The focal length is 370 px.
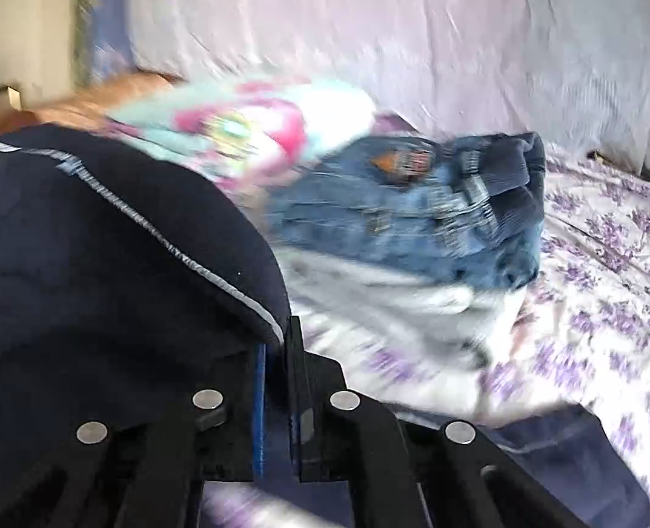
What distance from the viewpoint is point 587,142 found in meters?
0.519

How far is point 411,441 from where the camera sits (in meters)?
0.073

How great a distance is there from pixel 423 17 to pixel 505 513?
80.0 centimetres

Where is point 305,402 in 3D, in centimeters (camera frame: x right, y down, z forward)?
(-0.4, 3.1, 7.9)

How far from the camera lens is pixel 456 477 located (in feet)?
0.187

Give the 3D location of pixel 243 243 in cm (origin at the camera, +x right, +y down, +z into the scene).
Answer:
(-3.4, -0.8, 15.4)

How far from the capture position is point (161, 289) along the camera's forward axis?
15.0cm

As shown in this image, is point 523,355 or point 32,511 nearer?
point 32,511

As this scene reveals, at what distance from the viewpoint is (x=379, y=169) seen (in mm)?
323

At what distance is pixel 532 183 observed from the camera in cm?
26.2

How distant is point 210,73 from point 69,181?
3.139 ft

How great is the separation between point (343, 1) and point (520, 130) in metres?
0.465

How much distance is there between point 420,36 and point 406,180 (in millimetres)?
547

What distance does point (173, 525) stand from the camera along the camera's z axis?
4.2 centimetres

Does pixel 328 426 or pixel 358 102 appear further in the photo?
pixel 358 102

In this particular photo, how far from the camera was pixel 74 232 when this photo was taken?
0.158 m

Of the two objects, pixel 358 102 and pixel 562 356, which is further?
pixel 358 102

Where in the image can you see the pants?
[569, 462]
